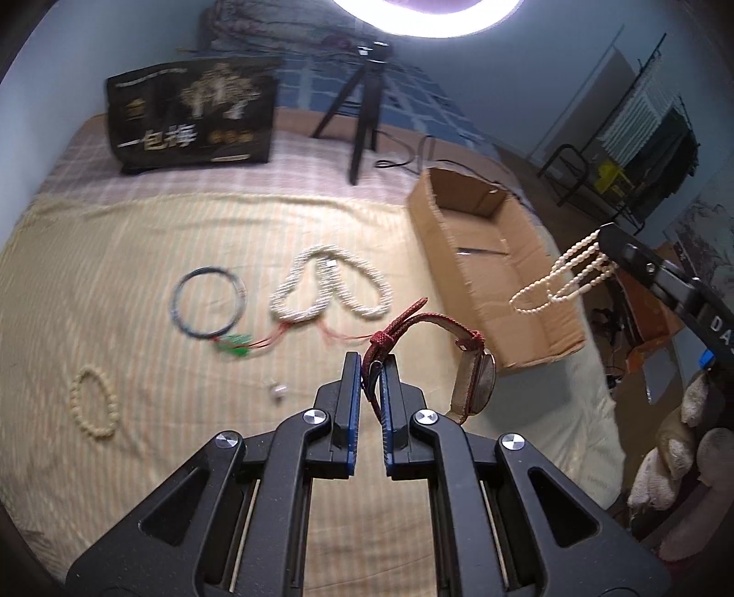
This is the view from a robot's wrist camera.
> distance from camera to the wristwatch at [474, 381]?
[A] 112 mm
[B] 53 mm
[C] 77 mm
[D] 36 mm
A
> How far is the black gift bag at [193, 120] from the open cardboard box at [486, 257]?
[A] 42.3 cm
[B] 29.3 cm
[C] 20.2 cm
A
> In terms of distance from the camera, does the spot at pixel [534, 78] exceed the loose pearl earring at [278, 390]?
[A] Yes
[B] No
A
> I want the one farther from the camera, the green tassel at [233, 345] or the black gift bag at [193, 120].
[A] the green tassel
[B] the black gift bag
B
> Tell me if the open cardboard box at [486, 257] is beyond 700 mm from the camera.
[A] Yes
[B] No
B
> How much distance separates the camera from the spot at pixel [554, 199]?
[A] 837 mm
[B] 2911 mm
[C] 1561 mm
C
